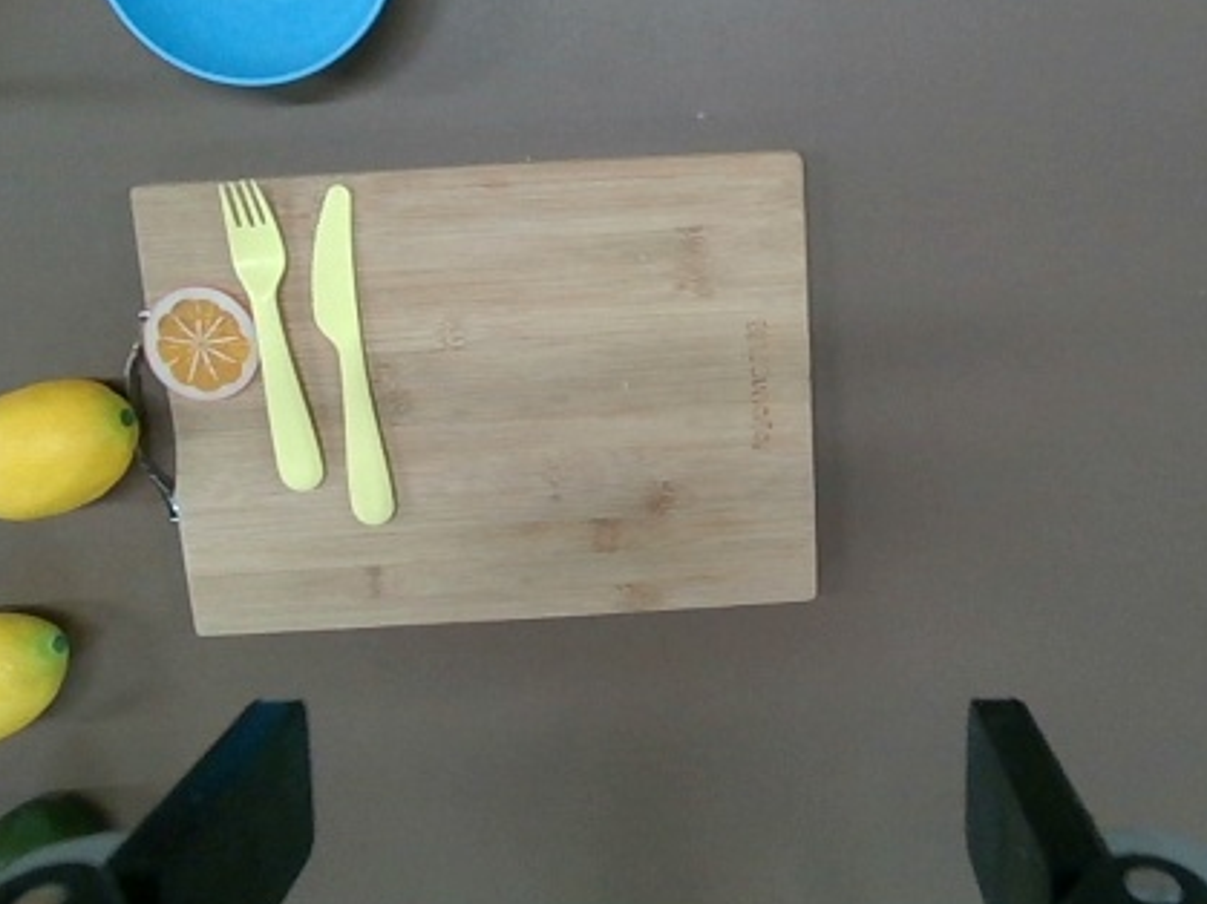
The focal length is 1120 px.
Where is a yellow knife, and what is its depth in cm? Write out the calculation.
Location: (335, 263)
Edge pixels: (324, 199), (373, 523)
Span in the image = √((373 - 324)² + (523 - 199)²) = 328 px
True span ≈ 16.8 cm
Distance = focal length × true span / span in the image = 1120 × 16.8 / 328 = 57.4 cm
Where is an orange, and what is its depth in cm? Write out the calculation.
Location: (200, 332)
Edge pixels: (145, 344), (254, 344)
Span in the image = 254 - 145 = 109 px
True span ≈ 5.5 cm
Distance = focal length × true span / span in the image = 1120 × 5.5 / 109 = 56.5 cm
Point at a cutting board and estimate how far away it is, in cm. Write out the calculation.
Location: (591, 332)
Edge pixels: (171, 409), (807, 377)
Span in the image = √((807 - 171)² + (409 - 377)²) = 637 px
True span ≈ 32.5 cm
Distance = focal length × true span / span in the image = 1120 × 32.5 / 637 = 57.1 cm
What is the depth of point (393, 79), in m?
0.55
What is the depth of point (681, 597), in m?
0.59
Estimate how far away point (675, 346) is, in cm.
57.0
